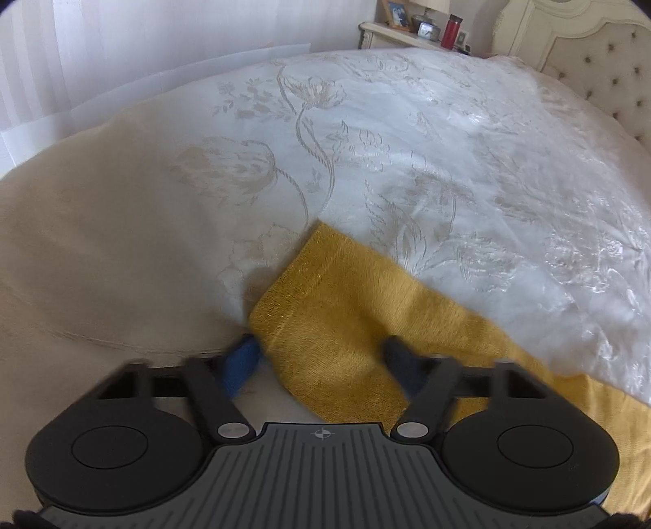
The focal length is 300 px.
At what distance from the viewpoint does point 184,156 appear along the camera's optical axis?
13.4 centimetres

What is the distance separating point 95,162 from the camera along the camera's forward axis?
117 millimetres

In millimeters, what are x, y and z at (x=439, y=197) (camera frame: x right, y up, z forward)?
(76, 47, 183)

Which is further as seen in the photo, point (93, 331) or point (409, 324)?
point (409, 324)

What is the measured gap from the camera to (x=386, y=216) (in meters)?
0.154

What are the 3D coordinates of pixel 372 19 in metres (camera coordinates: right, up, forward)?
(0.230, 1.157, 1.024)

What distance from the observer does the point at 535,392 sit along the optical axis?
0.069 meters

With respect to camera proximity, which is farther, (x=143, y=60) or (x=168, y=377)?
(x=143, y=60)

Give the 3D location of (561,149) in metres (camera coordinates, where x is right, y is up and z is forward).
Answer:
(0.417, 0.211, 0.372)

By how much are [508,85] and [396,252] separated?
2.089 feet

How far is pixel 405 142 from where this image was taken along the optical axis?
0.201m

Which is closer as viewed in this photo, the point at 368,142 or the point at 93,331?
the point at 93,331

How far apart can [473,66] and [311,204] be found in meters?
0.560

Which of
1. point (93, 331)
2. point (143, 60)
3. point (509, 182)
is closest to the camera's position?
point (93, 331)

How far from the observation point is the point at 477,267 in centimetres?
16.0

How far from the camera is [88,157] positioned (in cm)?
11.8

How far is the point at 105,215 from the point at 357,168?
0.438ft

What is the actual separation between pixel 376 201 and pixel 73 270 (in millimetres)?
148

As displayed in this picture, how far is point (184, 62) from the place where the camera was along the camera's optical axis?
2.108 ft

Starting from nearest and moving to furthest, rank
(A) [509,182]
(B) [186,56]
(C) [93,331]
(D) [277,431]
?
(D) [277,431] < (C) [93,331] < (A) [509,182] < (B) [186,56]

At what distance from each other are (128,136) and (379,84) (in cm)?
21.3

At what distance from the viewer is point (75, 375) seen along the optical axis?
73 mm

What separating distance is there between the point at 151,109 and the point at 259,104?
0.069 metres
